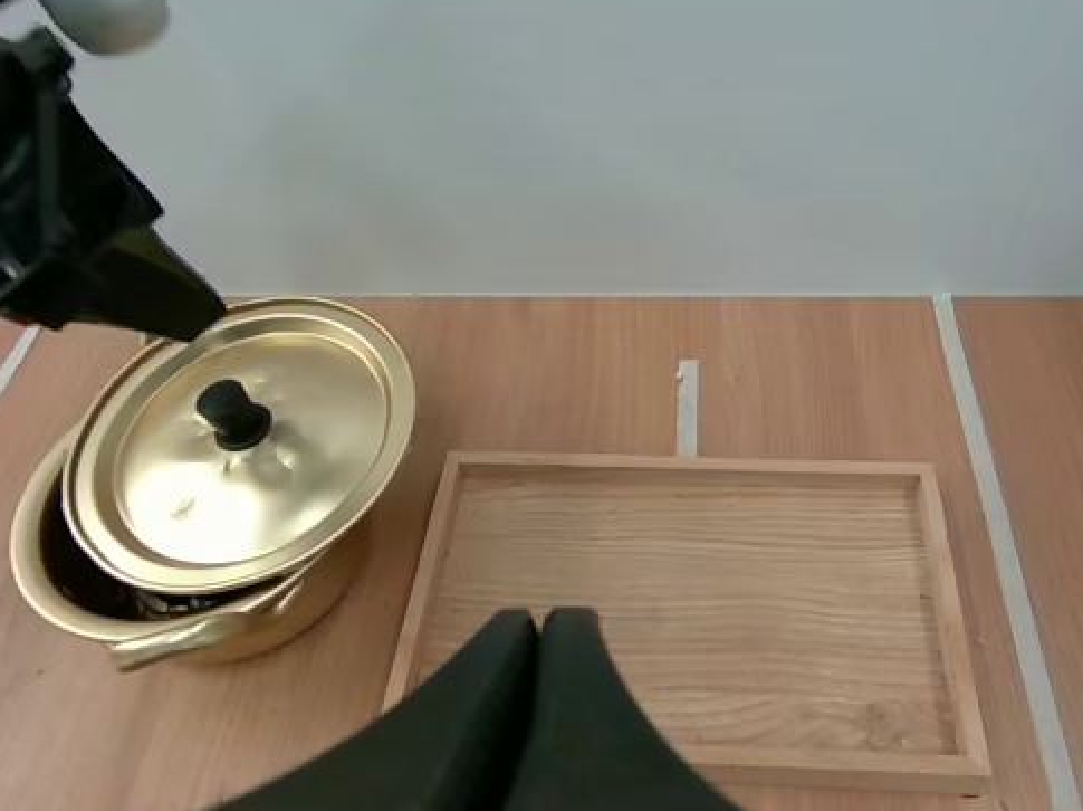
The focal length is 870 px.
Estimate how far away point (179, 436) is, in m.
0.426
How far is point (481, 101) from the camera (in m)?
0.478
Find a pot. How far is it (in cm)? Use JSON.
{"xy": [146, 628], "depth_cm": 35.2}
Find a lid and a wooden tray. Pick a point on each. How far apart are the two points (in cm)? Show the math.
Lid: at (228, 454), depth ≈ 41.5 cm
Wooden tray: at (775, 599), depth ≈ 42.5 cm
Gap in the image plane ≈ 27.3 cm
Depth gap = 42.5 − 41.5 = 1.0 cm
Straight-line distance = √(gap in the image plane² + depth gap²) = √(27.3² + 1.0²) = 27.3 cm
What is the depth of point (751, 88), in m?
0.463
